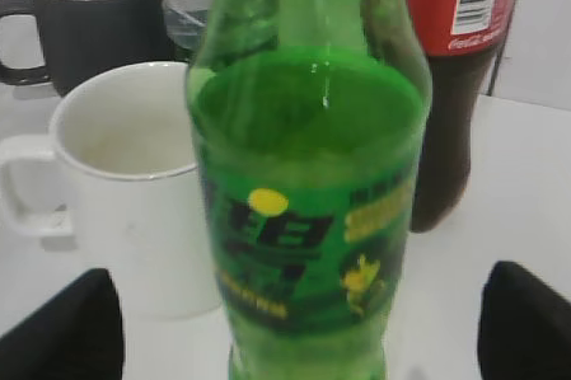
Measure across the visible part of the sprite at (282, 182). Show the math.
Real span ≈ 5.5 cm
Opposite edges: (202, 182), (413, 182)
Span in the image = 413 - 202 = 211 px
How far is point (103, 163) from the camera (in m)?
0.295
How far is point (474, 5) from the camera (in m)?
0.254
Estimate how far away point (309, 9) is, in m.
0.130
